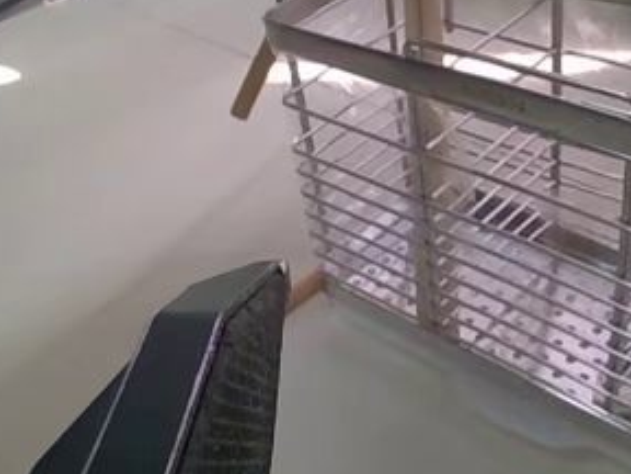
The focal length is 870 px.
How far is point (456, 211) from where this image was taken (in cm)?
30.7

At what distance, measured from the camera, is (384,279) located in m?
0.38

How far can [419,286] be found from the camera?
1.118 ft

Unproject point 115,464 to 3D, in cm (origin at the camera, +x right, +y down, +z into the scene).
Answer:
(-1.5, 1.7, 6.5)

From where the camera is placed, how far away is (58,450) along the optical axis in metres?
0.07

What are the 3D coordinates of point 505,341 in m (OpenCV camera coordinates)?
(0.073, 0.040, 0.330)

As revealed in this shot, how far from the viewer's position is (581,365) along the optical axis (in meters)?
0.32

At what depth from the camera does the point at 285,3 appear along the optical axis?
279 mm

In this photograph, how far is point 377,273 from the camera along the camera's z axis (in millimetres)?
382

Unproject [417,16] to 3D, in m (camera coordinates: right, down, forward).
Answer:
(0.040, -0.086, 0.336)

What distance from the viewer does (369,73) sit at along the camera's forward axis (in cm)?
25.0

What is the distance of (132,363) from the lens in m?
0.07
